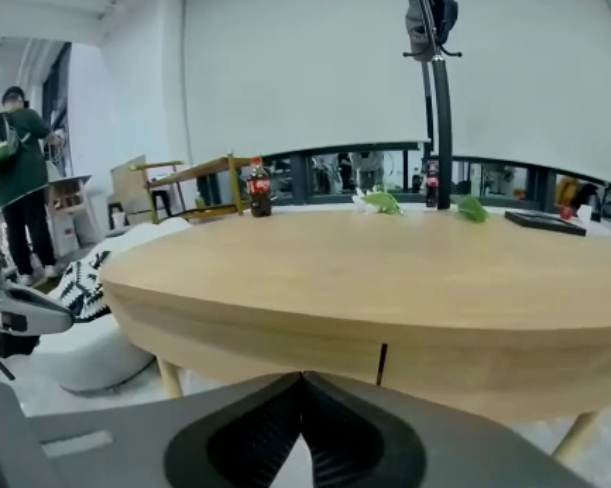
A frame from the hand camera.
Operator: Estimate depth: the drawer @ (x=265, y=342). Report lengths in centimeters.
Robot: 14.3 centimeters
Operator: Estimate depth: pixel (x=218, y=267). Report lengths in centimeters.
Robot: 22.0 centimeters
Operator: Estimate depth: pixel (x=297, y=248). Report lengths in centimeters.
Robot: 25.6 centimeters
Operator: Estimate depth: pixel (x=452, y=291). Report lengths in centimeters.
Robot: 12.9 centimeters
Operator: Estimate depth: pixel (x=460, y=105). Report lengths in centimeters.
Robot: 92.0 centimeters
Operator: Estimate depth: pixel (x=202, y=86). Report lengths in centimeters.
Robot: 136.1 centimeters
